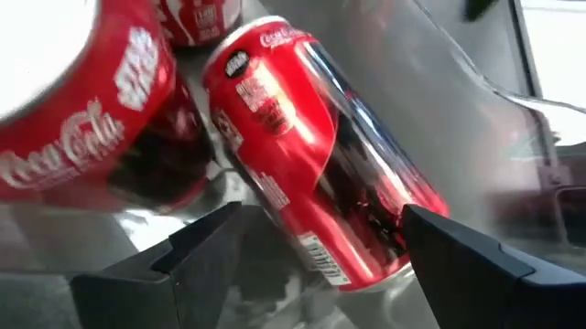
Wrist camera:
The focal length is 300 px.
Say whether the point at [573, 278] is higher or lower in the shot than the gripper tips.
lower

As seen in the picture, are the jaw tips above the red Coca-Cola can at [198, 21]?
no

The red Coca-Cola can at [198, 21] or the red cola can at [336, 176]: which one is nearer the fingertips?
red cola can

